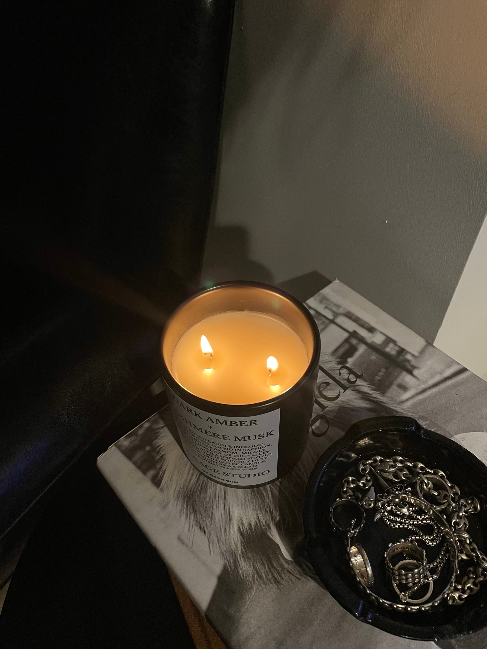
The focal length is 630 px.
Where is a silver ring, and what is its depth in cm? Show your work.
Location: (361, 564)
Opposite edges: (353, 545), (369, 586)
Size in pixels = sqrt((369 - 353)^2 + (586 - 545)^2) = 44 px
Real size ≈ 2.3 cm
Distance = focal length * real size / size in pixels = 630 * 2.3 / 44 = 32.9 cm
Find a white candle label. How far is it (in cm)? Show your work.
Location: (229, 443)
Opposite edges: (176, 422), (276, 462)
Size in pixels = sqrt((276 - 176)^2 + (462 - 422)^2) = 108 px
Real size ≈ 5.8 cm
Distance = focal length * real size / size in pixels = 630 * 5.8 / 108 = 33.8 cm
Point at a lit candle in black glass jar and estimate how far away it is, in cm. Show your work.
Location: (242, 381)
Opposite edges: (236, 282), (246, 486)
Size in pixels = sqrt((246 - 236)^2 + (486 - 282)^2) = 204 px
Real size ≈ 11.7 cm
Distance = focal length * real size / size in pixels = 630 * 11.7 / 204 = 36.1 cm
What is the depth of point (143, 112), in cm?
47.1
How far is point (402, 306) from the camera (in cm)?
50.0
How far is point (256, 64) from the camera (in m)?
0.491
